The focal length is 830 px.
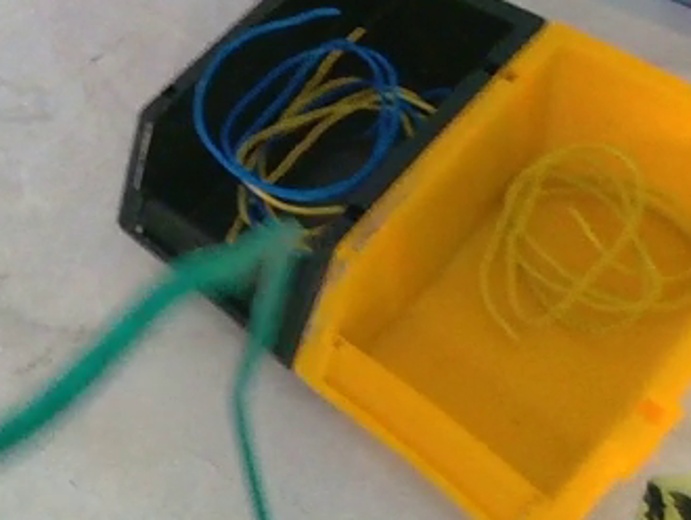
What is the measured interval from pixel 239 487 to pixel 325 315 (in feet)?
0.300

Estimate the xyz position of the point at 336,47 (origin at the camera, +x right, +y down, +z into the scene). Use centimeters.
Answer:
(-0.5, -10.7, 41.5)

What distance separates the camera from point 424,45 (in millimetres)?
412

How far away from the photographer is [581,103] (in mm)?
372

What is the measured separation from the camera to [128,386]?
0.393m

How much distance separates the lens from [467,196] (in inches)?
14.64

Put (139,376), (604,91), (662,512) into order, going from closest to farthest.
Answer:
(662,512) < (604,91) < (139,376)

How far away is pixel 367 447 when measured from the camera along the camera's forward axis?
368mm

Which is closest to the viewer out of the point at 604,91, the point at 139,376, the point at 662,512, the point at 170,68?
the point at 662,512

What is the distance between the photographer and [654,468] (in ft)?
1.155

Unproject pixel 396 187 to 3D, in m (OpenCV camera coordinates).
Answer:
(0.020, -0.029, 0.334)

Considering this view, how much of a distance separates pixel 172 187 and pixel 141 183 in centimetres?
2.2

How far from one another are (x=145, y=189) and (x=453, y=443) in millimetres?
183

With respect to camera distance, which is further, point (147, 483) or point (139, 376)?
point (139, 376)

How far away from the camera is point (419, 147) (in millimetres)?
341

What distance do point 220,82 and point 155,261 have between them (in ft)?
0.332

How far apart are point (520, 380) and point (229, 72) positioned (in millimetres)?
192

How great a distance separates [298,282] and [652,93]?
0.525 ft

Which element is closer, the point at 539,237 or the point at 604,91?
the point at 604,91

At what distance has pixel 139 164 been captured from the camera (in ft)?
1.249

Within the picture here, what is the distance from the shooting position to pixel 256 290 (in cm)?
36.3

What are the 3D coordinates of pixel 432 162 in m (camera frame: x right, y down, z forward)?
(0.034, -0.039, 0.338)

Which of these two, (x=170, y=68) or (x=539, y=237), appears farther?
(x=170, y=68)
